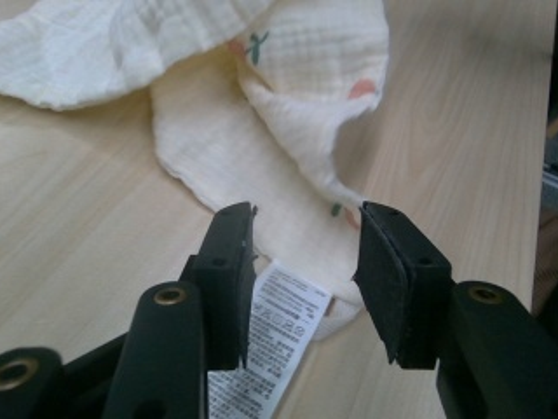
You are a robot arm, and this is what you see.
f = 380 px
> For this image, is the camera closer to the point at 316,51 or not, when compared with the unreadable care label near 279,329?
No.
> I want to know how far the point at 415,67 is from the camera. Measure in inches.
10.7 inches.
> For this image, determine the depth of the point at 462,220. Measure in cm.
20.2 centimeters.
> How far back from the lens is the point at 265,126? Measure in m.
0.210 meters.
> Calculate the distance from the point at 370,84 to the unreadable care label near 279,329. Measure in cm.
11.9 centimeters.
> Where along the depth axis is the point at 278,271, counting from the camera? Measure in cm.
16.8 centimeters.
